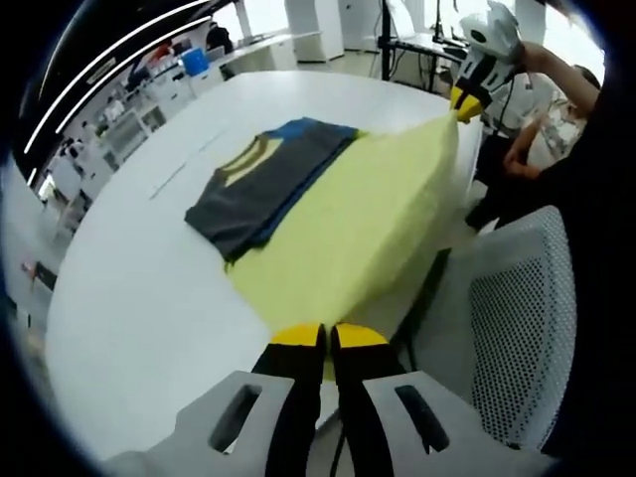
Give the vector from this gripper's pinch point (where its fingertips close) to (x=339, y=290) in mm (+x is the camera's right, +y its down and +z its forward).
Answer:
(10, -15, 4)

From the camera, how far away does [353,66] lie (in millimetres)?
2881

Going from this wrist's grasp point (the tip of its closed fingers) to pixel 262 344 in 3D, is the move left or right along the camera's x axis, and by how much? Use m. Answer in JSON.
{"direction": "left", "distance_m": 0.072}

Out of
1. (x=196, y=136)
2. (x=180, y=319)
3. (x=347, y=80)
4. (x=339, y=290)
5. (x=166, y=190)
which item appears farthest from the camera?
(x=347, y=80)

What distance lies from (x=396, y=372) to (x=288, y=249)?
0.216 metres

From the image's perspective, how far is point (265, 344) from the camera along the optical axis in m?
0.212

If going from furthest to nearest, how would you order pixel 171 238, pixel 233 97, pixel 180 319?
pixel 233 97
pixel 171 238
pixel 180 319

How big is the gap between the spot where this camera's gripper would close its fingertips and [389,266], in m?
0.053

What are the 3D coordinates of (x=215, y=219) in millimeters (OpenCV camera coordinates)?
(-179, -23, 303)

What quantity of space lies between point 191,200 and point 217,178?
0.069 meters

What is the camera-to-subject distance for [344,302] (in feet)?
0.393

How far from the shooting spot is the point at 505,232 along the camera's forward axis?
0.157 meters

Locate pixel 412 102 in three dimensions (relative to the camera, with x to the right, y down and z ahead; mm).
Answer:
(227, -344, 447)

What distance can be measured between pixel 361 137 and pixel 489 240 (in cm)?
29.1

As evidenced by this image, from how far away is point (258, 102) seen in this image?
0.544 metres

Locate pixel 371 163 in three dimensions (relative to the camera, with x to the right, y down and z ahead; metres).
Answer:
(0.065, -0.103, 0.297)

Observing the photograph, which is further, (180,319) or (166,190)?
(166,190)

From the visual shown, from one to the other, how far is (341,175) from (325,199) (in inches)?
1.99

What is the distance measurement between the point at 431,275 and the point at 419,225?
0.122 meters

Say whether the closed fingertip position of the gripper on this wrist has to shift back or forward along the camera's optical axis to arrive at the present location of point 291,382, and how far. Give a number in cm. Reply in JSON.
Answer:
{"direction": "back", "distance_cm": 6.6}

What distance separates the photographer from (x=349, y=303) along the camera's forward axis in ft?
0.394

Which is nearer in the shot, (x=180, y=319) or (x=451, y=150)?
(x=451, y=150)

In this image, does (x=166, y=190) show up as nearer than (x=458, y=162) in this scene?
No

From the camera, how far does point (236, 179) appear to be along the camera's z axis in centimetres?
35.1

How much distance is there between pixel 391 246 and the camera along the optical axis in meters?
0.140

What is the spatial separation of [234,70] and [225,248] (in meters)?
3.648

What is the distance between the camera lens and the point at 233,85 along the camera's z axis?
2.427 feet
